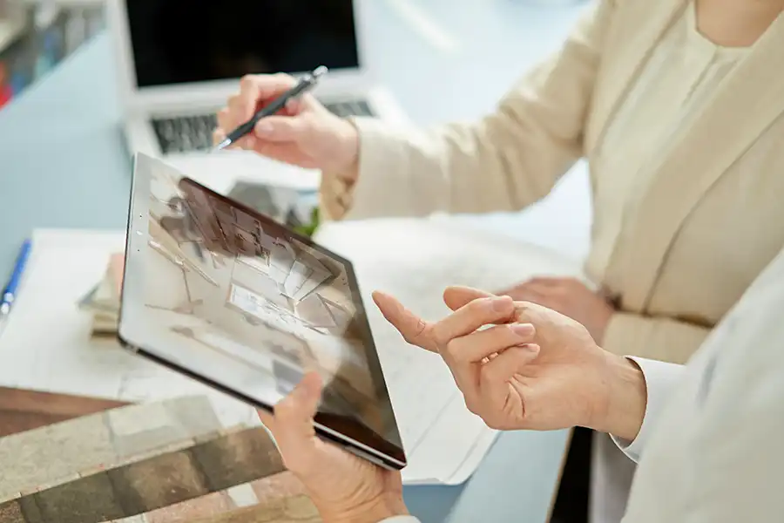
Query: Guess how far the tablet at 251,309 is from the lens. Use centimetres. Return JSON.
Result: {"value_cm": 90.4}
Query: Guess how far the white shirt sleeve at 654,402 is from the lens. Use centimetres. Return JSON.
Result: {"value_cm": 96.6}
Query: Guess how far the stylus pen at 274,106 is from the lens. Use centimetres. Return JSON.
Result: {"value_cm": 115.4}
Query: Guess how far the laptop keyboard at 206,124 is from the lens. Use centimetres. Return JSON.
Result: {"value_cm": 145.0}
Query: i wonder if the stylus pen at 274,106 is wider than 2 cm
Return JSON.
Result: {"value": false}
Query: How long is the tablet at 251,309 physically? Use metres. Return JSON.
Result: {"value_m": 0.259}
